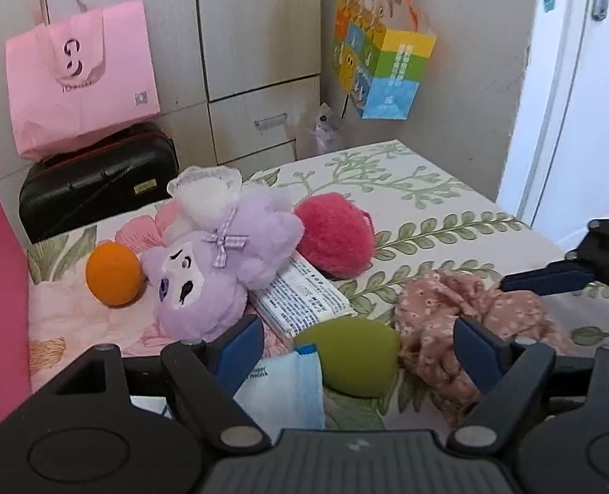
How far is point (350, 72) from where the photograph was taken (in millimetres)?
776

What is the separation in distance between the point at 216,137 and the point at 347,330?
0.928 metres

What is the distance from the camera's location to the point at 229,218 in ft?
0.744

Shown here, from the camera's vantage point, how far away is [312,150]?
1100 mm

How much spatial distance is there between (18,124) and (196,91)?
17.94 inches

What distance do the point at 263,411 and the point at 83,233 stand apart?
245 mm

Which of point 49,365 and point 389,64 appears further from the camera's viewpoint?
point 389,64

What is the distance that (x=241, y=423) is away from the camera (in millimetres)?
69

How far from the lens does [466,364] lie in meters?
0.122

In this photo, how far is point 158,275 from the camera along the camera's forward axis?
23.5cm

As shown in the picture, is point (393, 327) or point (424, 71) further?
point (424, 71)

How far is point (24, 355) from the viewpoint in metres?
0.209

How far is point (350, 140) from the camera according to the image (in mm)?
1060

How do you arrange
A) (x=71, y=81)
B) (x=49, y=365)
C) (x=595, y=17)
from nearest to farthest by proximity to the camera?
1. (x=49, y=365)
2. (x=595, y=17)
3. (x=71, y=81)

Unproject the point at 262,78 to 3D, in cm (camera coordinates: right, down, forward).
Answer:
(-12.2, -44.5, 99.3)

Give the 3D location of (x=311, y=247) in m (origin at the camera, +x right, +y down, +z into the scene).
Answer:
(0.004, 0.000, 0.251)

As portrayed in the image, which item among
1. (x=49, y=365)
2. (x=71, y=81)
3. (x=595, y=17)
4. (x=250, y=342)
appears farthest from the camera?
(x=71, y=81)

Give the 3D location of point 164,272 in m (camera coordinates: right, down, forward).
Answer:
(-0.084, 0.016, 0.230)

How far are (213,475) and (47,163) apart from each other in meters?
0.876

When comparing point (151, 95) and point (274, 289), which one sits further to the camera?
point (151, 95)

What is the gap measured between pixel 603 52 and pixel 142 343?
0.866 metres

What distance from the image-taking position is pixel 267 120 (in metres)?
1.081

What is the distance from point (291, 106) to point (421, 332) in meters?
1.006
